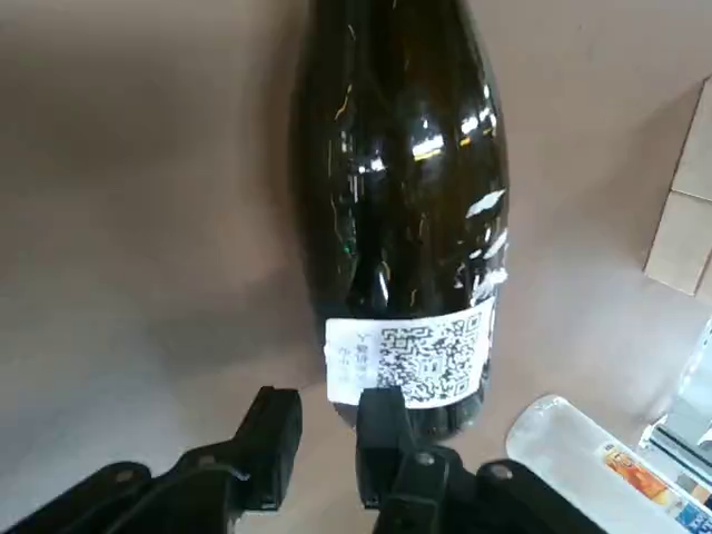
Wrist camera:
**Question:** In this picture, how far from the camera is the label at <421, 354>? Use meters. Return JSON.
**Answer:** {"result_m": 0.165}

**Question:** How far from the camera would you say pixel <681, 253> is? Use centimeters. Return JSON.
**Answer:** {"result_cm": 41.2}

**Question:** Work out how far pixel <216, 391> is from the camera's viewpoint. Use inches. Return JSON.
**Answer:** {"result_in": 8.7}

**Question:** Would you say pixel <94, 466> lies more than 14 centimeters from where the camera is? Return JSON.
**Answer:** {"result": true}

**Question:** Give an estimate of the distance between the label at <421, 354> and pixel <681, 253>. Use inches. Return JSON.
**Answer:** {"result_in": 15.1}

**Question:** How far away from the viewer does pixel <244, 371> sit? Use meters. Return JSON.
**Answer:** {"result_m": 0.225}

